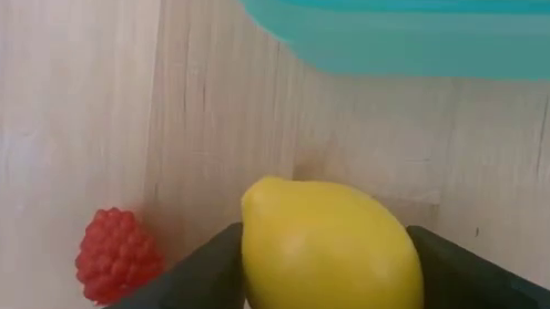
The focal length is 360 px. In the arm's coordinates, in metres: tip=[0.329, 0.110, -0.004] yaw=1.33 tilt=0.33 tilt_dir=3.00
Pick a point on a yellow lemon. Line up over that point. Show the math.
Yellow lemon: at (332, 259)
Going straight down, the gripper lands at: (332, 246)
Offset right in the picture ≈ -0.002 m
Offset up in the picture ≈ 0.004 m
Picture right, in the arm's axes = (cos(yaw), sin(yaw)) = (cos(1.33), sin(1.33)) = (0.238, 0.971)
Picture up, in the arm's axes = (-sin(yaw), cos(yaw)) = (-0.971, 0.238)
Move = offset right × picture right + offset up × picture up = -0.002 × (0.238, 0.971) + 0.004 × (-0.971, 0.238) = (-0.004, -0.001) m
Target = tip + move = (0.329, 0.110) + (-0.004, -0.001) = (0.325, 0.109) m
Distance to move = √((-0.004)² + (-0.001)²) = 0.004 m
Lined up to begin with (within 0.02 m)? 0.004 < 0.02, so yes
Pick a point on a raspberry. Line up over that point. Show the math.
Raspberry: at (119, 259)
Going straight down, the gripper lands at: (332, 246)
Offset right in the picture ≈ -0.060 m
Offset up in the picture ≈ -0.002 m
Picture right, in the arm's axes = (cos(yaw), sin(yaw)) = (cos(1.33), sin(1.33)) = (0.238, 0.971)
Picture up, in the arm's axes = (-sin(yaw), cos(yaw)) = (-0.971, 0.238)
Move = offset right × picture right + offset up × picture up = -0.060 × (0.238, 0.971) + (-0.002) × (-0.971, 0.238) = (-0.012, -0.059) m
Target = tip + move = (0.329, 0.110) + (-0.012, -0.059) = (0.317, 0.051) m
Distance to move = √((-0.012)² + (-0.059)²) = 0.060 m
Lined up to begin with (within 0.02 m)? 0.060 ≥ 0.02, so no
